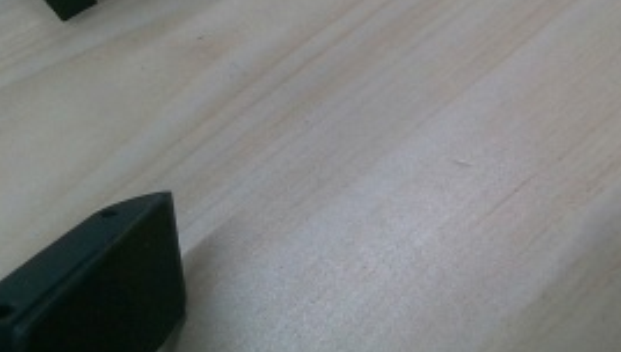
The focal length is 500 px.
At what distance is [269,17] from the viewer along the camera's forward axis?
0.176 m

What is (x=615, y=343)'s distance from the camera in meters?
0.111

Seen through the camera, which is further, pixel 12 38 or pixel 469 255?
pixel 12 38

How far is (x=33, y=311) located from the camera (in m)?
0.066

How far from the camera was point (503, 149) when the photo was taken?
0.456ft

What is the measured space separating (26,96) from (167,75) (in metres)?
0.045

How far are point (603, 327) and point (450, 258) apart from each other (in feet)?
0.131

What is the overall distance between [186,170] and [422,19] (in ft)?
0.296

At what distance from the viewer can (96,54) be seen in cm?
17.8

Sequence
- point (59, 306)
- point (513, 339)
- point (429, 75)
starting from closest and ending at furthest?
1. point (59, 306)
2. point (513, 339)
3. point (429, 75)

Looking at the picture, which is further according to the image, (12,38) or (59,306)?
(12,38)

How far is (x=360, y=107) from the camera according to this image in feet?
0.499

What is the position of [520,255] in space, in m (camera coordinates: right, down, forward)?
(0.054, 0.021, 0.124)

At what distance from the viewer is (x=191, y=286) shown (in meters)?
0.134

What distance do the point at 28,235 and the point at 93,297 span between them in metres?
0.086

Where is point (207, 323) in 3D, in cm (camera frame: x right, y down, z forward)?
(-2.5, 3.7, 12.9)

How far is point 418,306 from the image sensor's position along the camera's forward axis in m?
0.123

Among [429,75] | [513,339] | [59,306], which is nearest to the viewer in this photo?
[59,306]

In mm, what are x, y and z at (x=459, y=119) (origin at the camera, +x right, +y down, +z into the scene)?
(45, -17, 146)

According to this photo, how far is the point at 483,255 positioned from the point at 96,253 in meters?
0.090

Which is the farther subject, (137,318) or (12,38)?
(12,38)

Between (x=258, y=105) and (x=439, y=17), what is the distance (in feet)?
0.220

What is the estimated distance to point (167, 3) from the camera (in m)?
0.186
